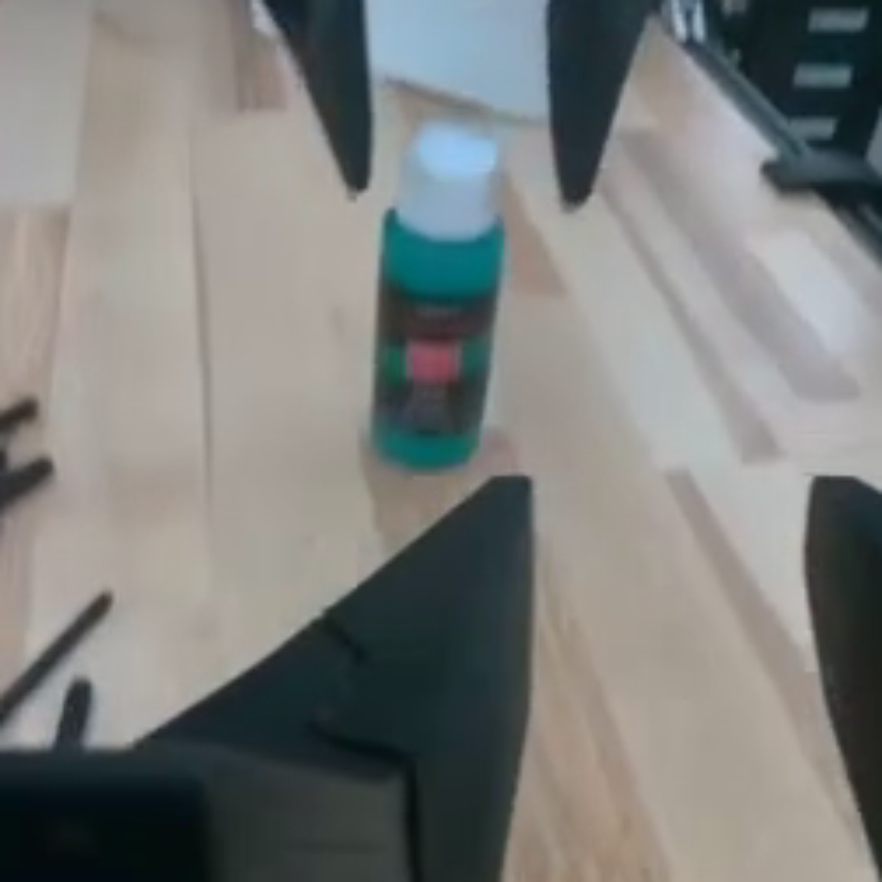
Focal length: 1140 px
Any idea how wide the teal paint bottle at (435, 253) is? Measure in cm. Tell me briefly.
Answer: The width across the teal paint bottle at (435, 253) works out to 3.2 cm.
